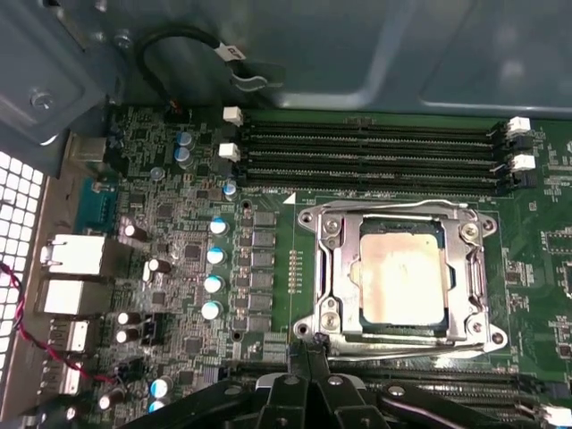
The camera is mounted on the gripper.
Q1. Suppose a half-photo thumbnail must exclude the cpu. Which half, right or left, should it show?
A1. left

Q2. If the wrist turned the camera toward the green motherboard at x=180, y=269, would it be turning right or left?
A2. left

